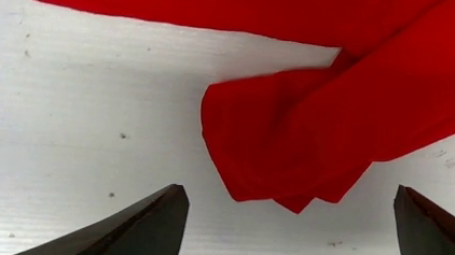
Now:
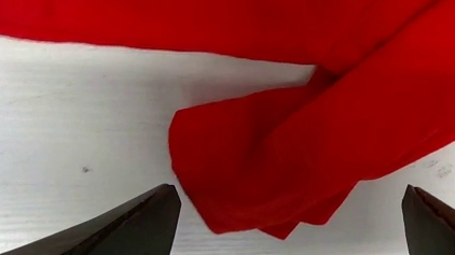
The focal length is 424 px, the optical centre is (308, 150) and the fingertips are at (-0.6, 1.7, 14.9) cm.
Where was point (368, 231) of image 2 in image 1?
[376, 217]
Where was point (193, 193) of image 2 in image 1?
[219, 160]
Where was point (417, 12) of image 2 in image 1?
[432, 6]
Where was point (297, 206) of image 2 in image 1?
[312, 180]
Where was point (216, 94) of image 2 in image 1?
[246, 71]
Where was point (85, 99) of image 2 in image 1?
[130, 70]
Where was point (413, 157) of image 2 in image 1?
[423, 143]
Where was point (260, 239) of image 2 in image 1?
[276, 212]
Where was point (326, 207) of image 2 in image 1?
[340, 185]
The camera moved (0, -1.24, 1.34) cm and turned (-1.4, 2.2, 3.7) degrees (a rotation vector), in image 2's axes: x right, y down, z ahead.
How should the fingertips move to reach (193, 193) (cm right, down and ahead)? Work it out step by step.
Same point in image 1: (219, 160)
Lens distortion: small
With the camera's turn undone = (219, 160) rotated by (1.4, -2.2, -3.7) degrees = (202, 156)
Shift in y = 156 - 193 = -37 px
Pixels from centre = 156 - 150 = 6 px
Depth = (focal length * move down - pixels from centre * move ahead) / shift = (424 * (-1.24) - 6 * 1.34) / (-37) = (-525.76 - 8.04) / (-37) = -533.8 / (-37) = 14.4 cm
Right of the camera = (x - centre x) * depth / focal length = (193 - 308) * 14.4 / 424 = -3.9 cm
Down from the camera = (y - centre y) * depth / focal length = (193 - 150) * 14.4 / 424 = 1.5 cm
Offset = (right, down, depth) - fingertips = (-3.9, 1.5, 14.4) - (-0.6, 1.7, 14.9) = (-3.3, -0.2, -0.5) cm
Between the fingers? maybe
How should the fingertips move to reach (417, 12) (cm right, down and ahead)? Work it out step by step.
Same point in image 1: (432, 6)
Lens distortion: small
With the camera's turn undone = (432, 6) rotated by (1.4, -2.2, -3.7) degrees = (406, -11)
Shift in y = -11 - 12 = -23 px
Pixels from centre = -11 - 150 = -161 px
Depth = (focal length * move down - pixels from centre * move ahead) / shift = (424 * (-1.24) - (-161) * 1.34) / (-23) = (-525.76 - (-215.74)) / (-23) = -310.02 / (-23) = 13.5 cm
Right of the camera = (x - centre x) * depth / focal length = (417 - 308) * 13.5 / 424 = 3.5 cm
Down from the camera = (y - centre y) * depth / focal length = (12 - 150) * 13.5 / 424 = -4.4 cm
Offset = (right, down, depth) - fingertips = (3.5, -4.4, 13.5) - (-0.6, 1.7, 14.9) = (4.1, -6.1, -1.4) cm
Between the fingers? no
